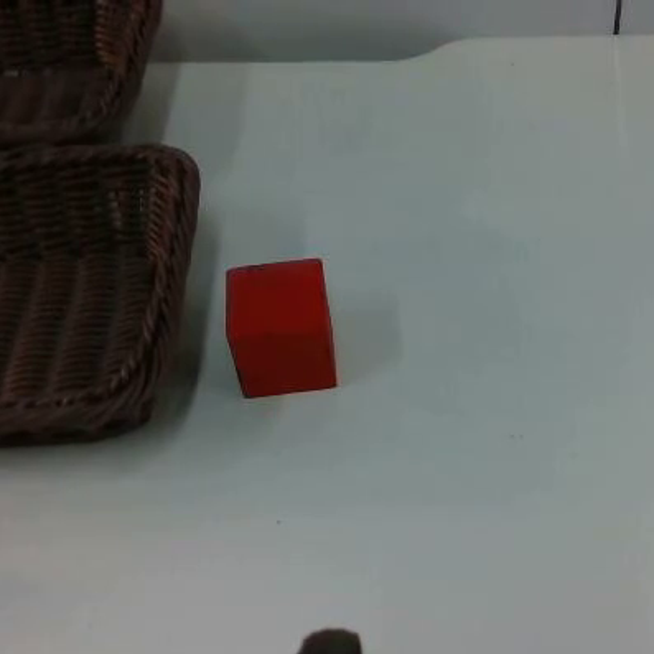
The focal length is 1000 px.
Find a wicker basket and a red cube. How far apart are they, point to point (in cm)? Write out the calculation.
Wicker basket: pixel (33, 264), depth: about 57.6 cm
Red cube: pixel (279, 322), depth: about 48.3 cm
Gap in the image plane: about 15.7 cm
Depth gap = 57.6 - 48.3 = 9.3 cm
Total distance = sqrt(gap in the image plane^2 + depth gap^2) = sqrt(15.7^2 + 9.3^2) = 18.2 cm
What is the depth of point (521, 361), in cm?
52.5
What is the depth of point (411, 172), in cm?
63.1
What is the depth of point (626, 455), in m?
0.483
